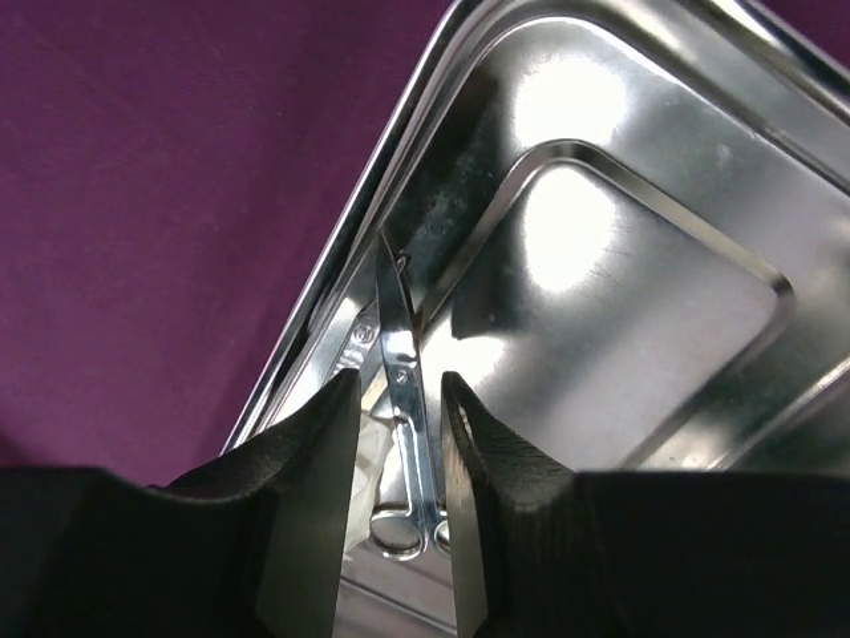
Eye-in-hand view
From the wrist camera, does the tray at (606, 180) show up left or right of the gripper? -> right
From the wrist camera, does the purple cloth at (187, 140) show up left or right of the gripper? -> left
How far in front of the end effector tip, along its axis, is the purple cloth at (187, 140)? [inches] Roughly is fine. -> 2
